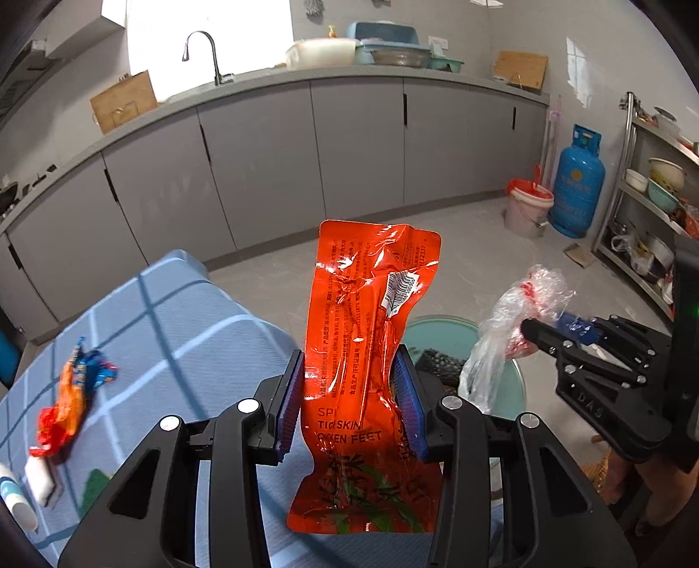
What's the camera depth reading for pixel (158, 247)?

~95.2 centimeters

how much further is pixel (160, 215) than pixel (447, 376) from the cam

~48.9 centimeters

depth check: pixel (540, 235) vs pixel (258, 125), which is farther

Pixel (540, 235)

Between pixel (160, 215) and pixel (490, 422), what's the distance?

~118.1 centimeters

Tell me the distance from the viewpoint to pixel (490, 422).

~6.8 centimeters

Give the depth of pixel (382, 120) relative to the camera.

~98.2 centimeters

